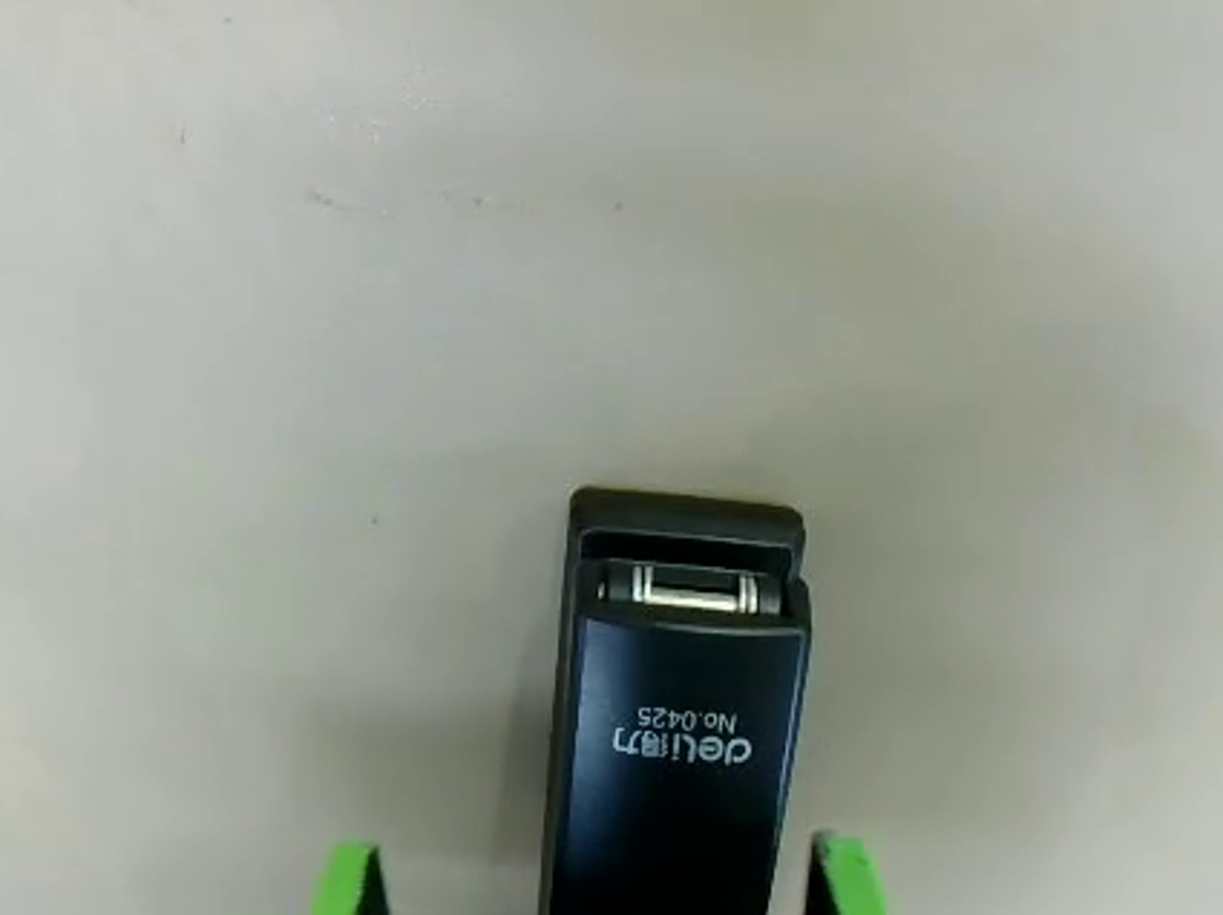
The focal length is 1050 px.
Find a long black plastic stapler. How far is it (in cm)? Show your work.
Position in the image: (671, 723)
Edge pixels: (544, 855), (771, 872)
Size in the image = √((771 - 544)² + (872 - 855)²) = 228 px
Actual size ≈ 2.8 cm
Depth = focal length × actual size / size in the image = 1050 × 2.8 / 228 = 12.9 cm
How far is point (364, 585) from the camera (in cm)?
15.5
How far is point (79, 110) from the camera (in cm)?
12.2
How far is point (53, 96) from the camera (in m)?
0.121
